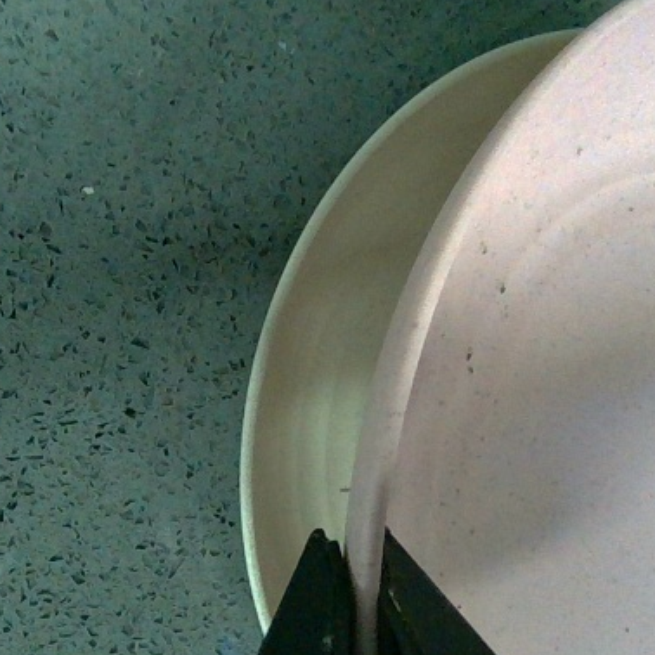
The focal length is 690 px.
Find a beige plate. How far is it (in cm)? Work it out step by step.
Location: (307, 380)
Edges: (244, 551), (474, 60)
Apparent size = √((474 − 244)² + (551 − 60)²) = 542 px
Physical size ≈ 12.3 cm
Depth = focal length × physical size ÷ apparent size = 690 × 12.3 ÷ 542 = 15.7 cm
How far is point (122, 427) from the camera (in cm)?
16.4
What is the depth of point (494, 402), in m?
0.129
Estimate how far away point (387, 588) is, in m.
0.084
